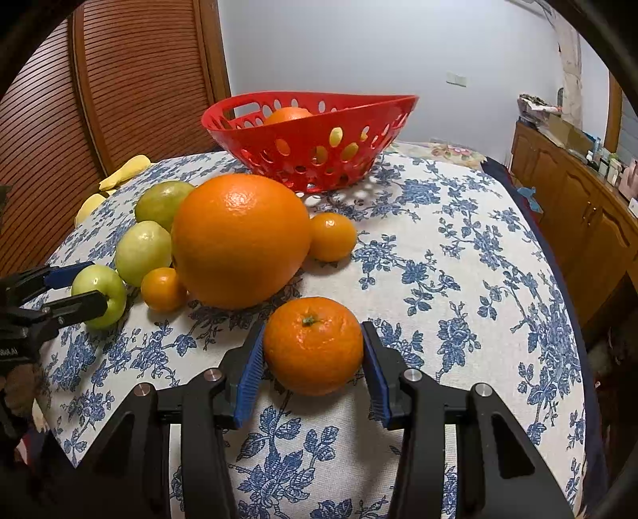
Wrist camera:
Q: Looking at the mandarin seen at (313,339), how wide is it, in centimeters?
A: 4.2 centimeters
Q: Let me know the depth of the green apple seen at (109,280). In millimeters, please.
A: 133 millimeters
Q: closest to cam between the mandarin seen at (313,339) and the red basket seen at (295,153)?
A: the mandarin
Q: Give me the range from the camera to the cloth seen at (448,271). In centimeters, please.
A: 16.5 centimeters
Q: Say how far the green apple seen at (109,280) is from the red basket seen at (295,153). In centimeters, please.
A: 17.3 centimeters
